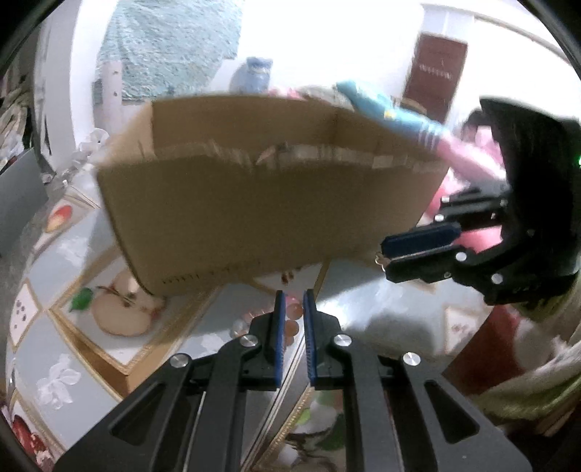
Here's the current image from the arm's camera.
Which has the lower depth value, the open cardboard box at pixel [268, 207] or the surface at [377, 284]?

the open cardboard box at pixel [268, 207]

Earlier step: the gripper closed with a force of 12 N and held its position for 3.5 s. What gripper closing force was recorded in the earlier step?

The recorded gripper closing force was 12 N.

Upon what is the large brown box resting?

The large brown box is resting on a table with a printed, patterned surface.

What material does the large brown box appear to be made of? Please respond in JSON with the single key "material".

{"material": "cardboard"}

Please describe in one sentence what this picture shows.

A black gripper with blue-tipped fingers is pointed towards a brown box on a table with a colourful printed surface, while another black mechanical arm reaches in from the right.

